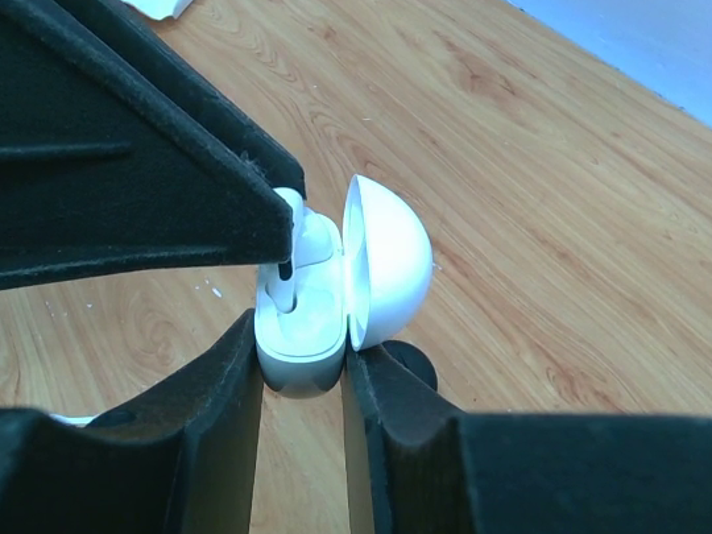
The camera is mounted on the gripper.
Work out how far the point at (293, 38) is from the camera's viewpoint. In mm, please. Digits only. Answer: 522
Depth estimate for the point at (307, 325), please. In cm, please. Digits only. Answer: 11.2
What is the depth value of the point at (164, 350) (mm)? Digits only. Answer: 300
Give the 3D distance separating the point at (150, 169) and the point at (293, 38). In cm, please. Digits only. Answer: 48.4
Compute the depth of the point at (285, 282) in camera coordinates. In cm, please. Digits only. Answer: 11.6
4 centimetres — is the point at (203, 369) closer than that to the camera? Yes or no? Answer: No.
